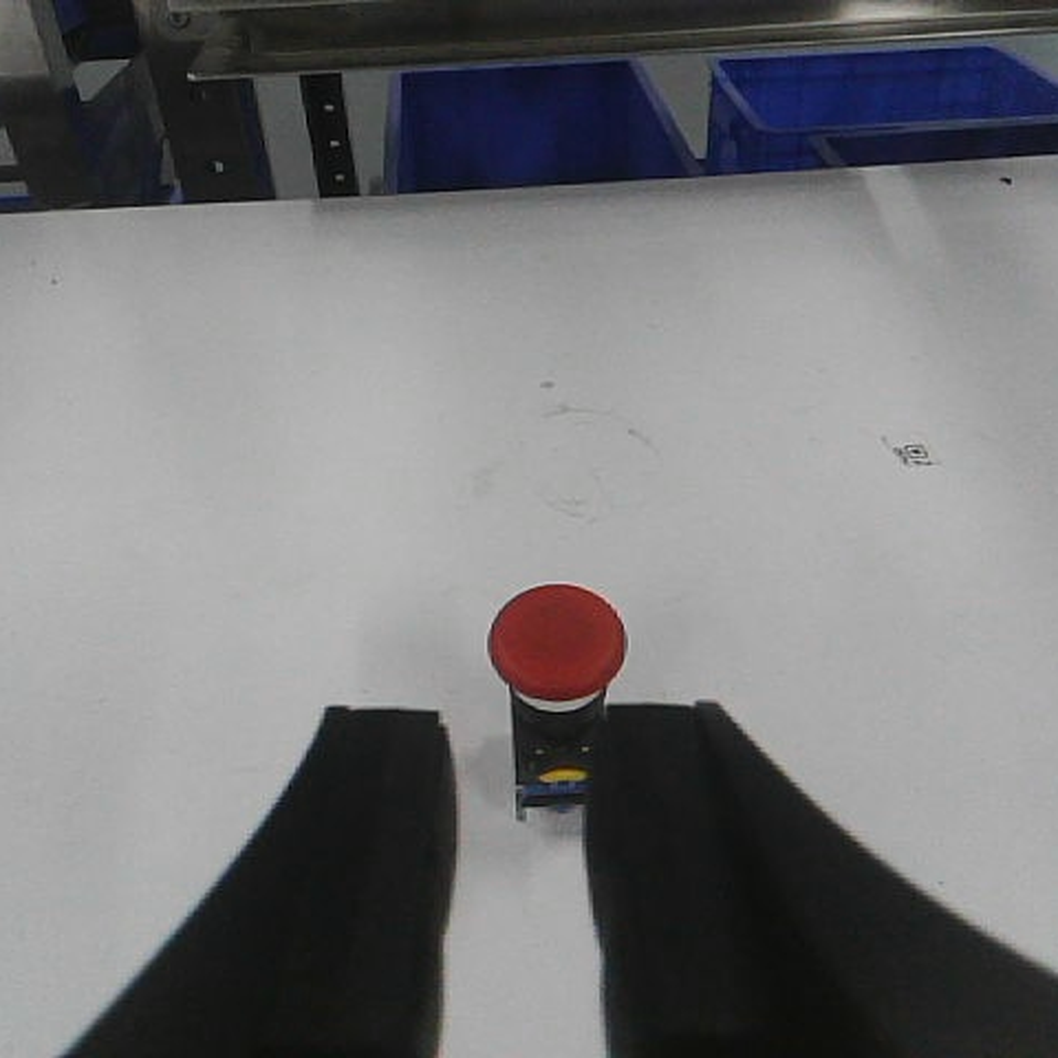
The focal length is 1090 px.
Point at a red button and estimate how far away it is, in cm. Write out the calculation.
Pixel: (558, 638)
Endpoints: (490, 642), (624, 642)
Apparent span = 624 − 490 = 134 px
Real span ≈ 3.7 cm
Depth = focal length × real span ÷ apparent span = 1090 × 3.7 ÷ 134 = 30.1 cm
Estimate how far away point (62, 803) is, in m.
0.348
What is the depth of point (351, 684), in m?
0.378
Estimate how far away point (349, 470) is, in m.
0.445
